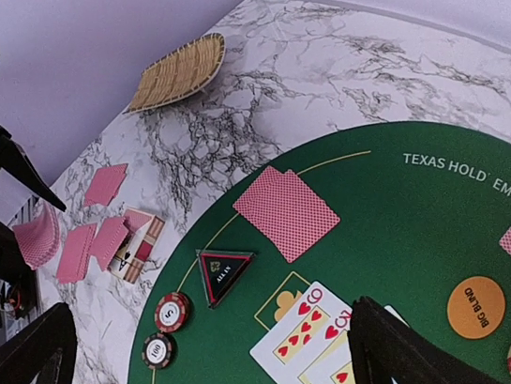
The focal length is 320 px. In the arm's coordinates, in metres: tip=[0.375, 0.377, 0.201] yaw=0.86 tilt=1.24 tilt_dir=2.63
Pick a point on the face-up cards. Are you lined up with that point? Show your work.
Face-up cards: at (308, 330)
Going straight down, the gripper lands at: (332, 359)
Error right in the picture ≈ -0.017 m
Error up in the picture ≈ 0.029 m
Picture right, in the arm's axes = (cos(yaw), sin(yaw)) = (cos(0.86), sin(0.86)) = (0.652, 0.758)
Picture up, in the arm's axes = (-sin(yaw), cos(yaw)) = (-0.758, 0.652)
Move = error right × picture right + error up × picture up = -0.017 × (0.652, 0.758) + 0.029 × (-0.758, 0.652) = (-0.033, 0.006) m
New position = tip + move = (0.375, 0.377) + (-0.033, 0.006) = (0.342, 0.383) m
Distance to move = √((-0.033)² + 0.006²) = 0.034 m
Lined up (within 0.02 m)? 0.034 ≥ 0.02, so no
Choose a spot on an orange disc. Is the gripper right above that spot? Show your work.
Orange disc: at (475, 307)
Going straight down, the gripper lands at: (332, 359)
Error right in the picture ≈ 0.121 m
Error up in the picture ≈ 0.005 m
Picture right, in the arm's axes = (cos(yaw), sin(yaw)) = (cos(0.86), sin(0.86)) = (0.652, 0.758)
Picture up, in the arm's axes = (-sin(yaw), cos(yaw)) = (-0.758, 0.652)
Move = error right × picture right + error up × picture up = 0.121 × (0.652, 0.758) + 0.005 × (-0.758, 0.652) = (0.075, 0.095) m
New position = tip + move = (0.375, 0.377) + (0.075, 0.095) = (0.450, 0.472) m
Distance to move = √(0.075² + 0.095²) = 0.121 m
Lined up (within 0.02 m)? 0.121 ≥ 0.02, so no
